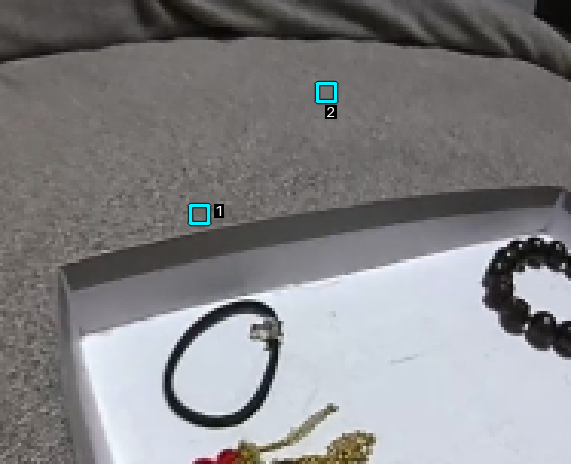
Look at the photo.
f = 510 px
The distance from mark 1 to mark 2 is 23.1 centimeters.
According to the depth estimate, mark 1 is 26.7 centimeters from the camera.
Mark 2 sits 44.9 centimeters from the camera.
